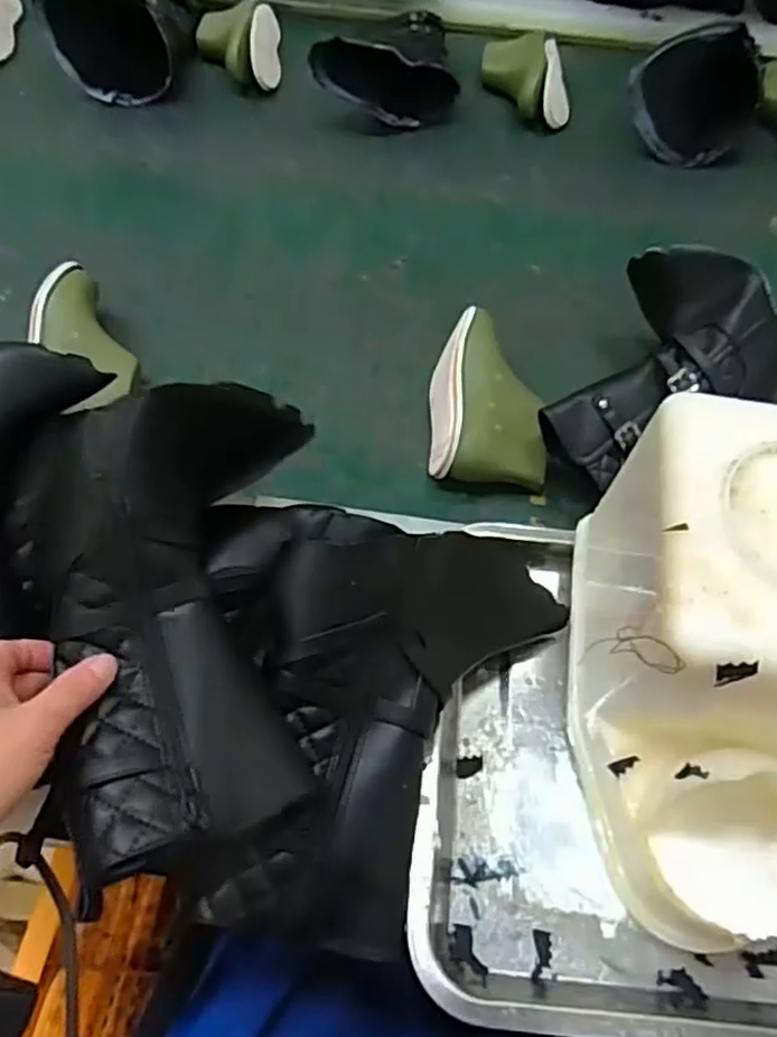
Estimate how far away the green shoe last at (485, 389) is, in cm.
62.9
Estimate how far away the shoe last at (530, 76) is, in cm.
93.7
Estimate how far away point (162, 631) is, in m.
0.34
